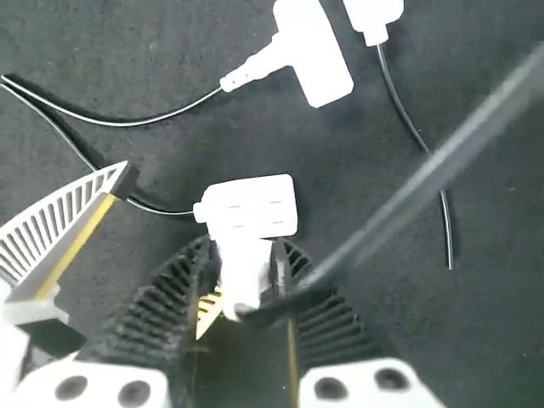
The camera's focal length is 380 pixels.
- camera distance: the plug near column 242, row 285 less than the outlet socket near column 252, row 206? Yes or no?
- yes
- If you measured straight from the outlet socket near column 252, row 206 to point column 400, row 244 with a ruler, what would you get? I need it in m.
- 0.090 m
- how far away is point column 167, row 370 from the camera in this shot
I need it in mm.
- 80 mm
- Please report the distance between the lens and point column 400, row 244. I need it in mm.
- 225 mm
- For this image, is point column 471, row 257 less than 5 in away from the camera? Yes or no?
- no
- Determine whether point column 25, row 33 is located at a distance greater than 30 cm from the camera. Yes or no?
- no
